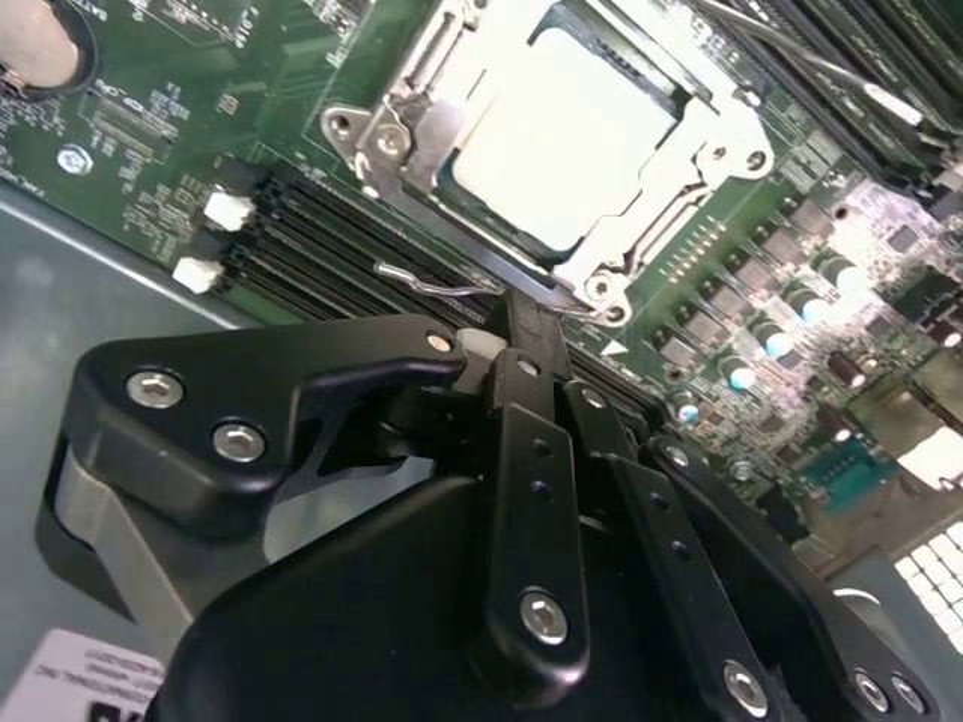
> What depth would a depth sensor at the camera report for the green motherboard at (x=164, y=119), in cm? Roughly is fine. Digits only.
15
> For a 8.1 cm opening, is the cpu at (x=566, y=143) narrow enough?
yes
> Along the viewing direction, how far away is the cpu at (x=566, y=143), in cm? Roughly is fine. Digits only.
15
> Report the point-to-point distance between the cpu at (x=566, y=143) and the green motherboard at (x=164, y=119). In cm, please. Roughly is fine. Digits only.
10
